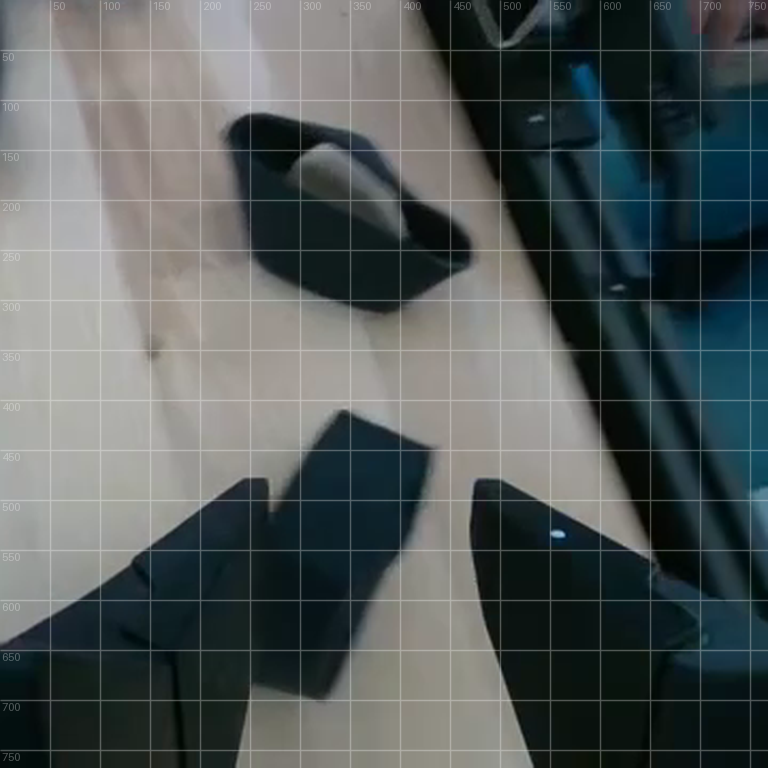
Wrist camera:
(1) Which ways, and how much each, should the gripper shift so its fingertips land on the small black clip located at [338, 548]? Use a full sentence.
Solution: Along the gripper's own axes, the small black clip located at [338, 548] is offset from the fingertips by 0.4 cm to the left, 1.3 cm down and 1.0 cm forward.
